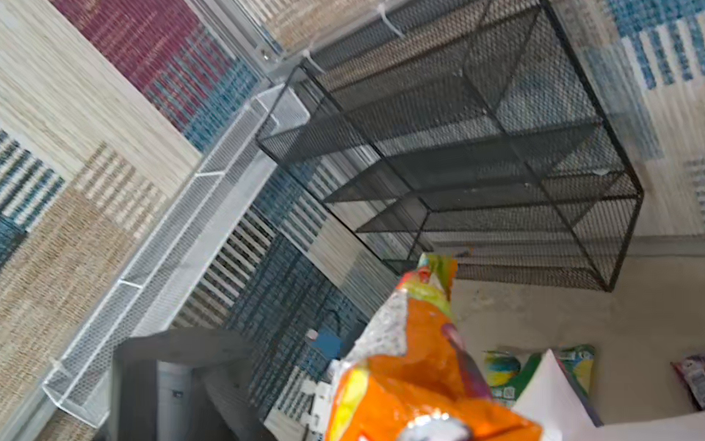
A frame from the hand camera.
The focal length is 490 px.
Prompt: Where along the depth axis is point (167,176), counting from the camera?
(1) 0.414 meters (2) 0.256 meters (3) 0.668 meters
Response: 3

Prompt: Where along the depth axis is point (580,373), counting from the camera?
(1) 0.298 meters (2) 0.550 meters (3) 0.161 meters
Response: 2

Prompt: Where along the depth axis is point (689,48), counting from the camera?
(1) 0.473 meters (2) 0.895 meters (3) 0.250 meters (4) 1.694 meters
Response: 1

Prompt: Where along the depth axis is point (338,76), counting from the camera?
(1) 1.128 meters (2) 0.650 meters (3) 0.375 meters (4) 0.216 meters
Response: 2

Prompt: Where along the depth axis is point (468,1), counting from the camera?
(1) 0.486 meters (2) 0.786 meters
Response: 1

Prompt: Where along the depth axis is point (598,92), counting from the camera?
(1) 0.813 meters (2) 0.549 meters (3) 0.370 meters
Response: 2

